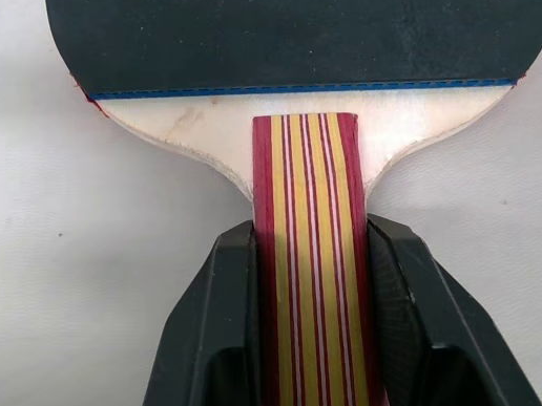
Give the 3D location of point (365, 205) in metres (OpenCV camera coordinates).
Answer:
(0.021, 0.000, 0.091)

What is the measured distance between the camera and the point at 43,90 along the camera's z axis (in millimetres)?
127

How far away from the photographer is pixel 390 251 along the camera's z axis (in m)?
0.07

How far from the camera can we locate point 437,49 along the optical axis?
0.11 metres

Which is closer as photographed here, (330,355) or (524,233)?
(330,355)

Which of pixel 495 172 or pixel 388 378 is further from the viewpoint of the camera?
pixel 495 172

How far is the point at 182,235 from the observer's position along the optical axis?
0.12 m

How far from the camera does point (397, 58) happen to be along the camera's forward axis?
0.351ft

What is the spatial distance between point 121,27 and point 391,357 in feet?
0.33

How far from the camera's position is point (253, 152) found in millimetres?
100

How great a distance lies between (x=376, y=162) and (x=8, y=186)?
102 mm

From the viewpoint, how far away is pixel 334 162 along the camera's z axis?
0.306ft

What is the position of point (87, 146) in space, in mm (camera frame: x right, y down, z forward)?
(-54, -17, 122)

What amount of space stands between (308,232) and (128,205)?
0.06 m

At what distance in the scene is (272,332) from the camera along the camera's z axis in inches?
3.14

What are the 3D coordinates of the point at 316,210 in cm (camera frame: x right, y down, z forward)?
(1.0, 0.2, 8.8)

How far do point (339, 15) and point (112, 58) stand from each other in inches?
2.39

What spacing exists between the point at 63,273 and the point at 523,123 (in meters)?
0.14

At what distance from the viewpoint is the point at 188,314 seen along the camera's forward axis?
6.7 centimetres

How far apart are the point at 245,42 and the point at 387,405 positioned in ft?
0.30

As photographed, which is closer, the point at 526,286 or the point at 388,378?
the point at 388,378
